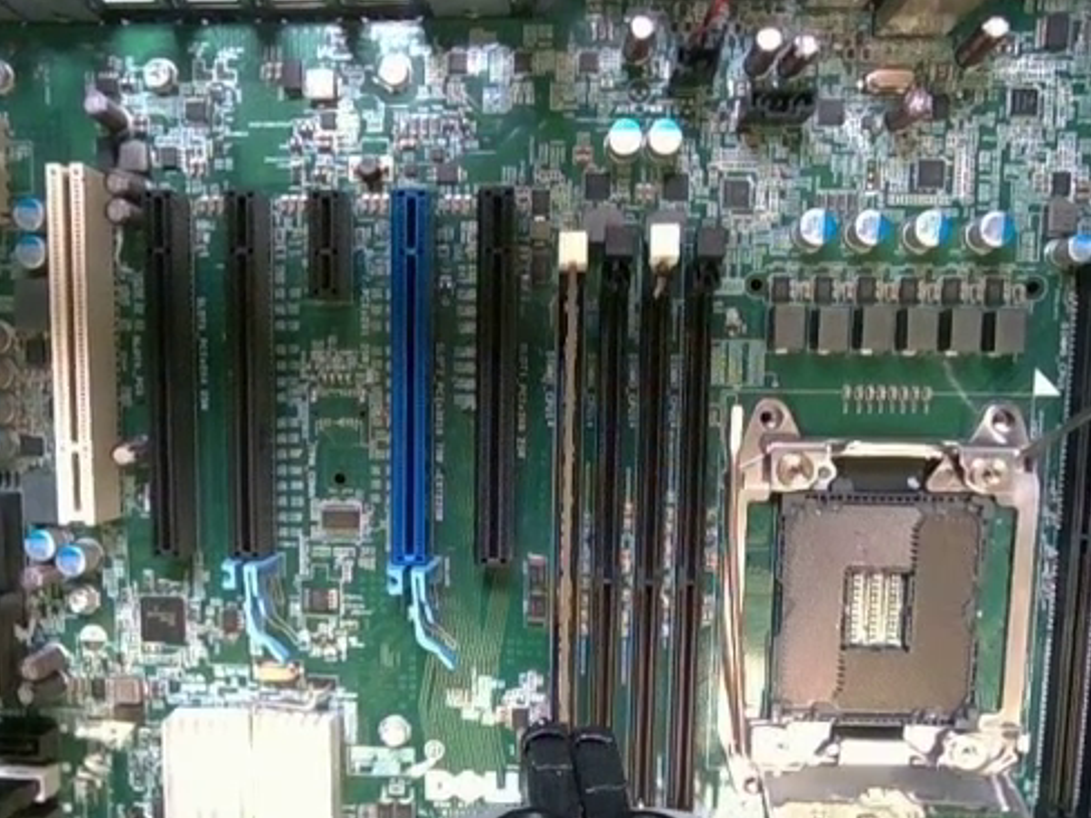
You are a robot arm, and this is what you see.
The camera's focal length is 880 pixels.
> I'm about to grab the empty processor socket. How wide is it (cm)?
about 4.8 cm
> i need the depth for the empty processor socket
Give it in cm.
about 21.7 cm
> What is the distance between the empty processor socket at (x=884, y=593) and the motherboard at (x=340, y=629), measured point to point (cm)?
about 13.7 cm
